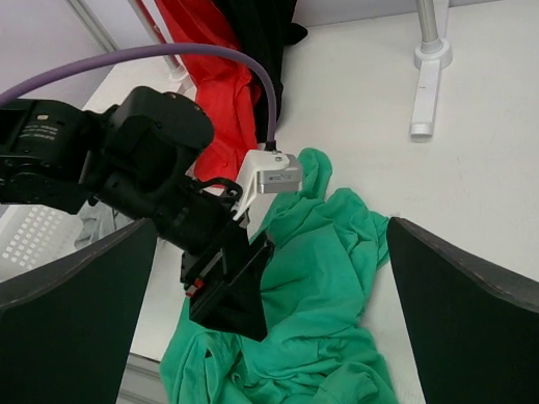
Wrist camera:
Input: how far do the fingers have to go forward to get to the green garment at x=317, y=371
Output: ~29 mm.
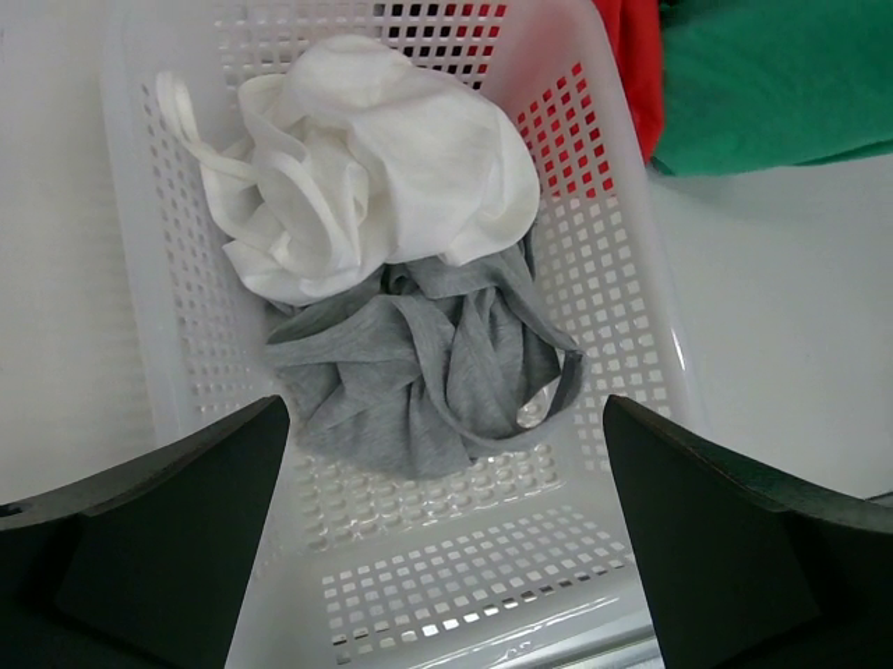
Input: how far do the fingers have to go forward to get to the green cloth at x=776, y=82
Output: ~260 mm.
